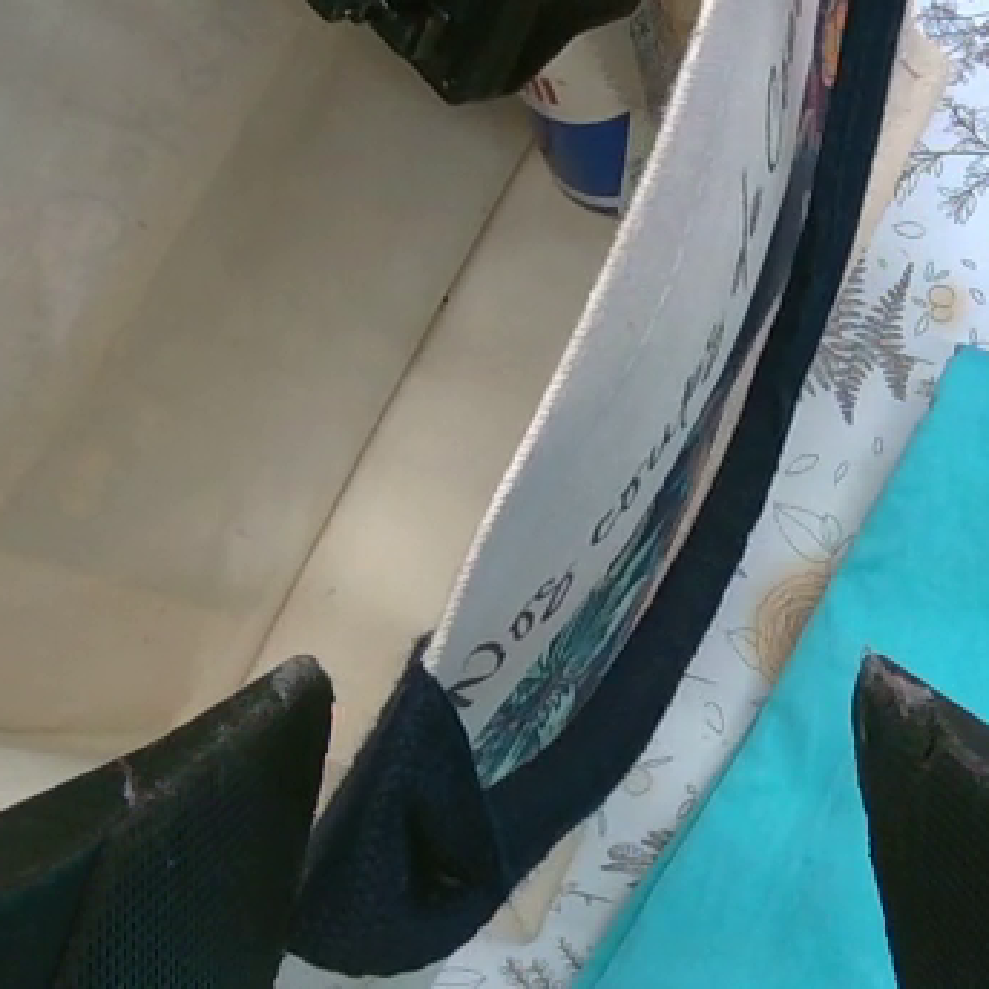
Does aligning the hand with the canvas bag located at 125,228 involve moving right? no
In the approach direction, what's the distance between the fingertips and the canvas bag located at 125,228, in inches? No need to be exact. Something like 6 in.
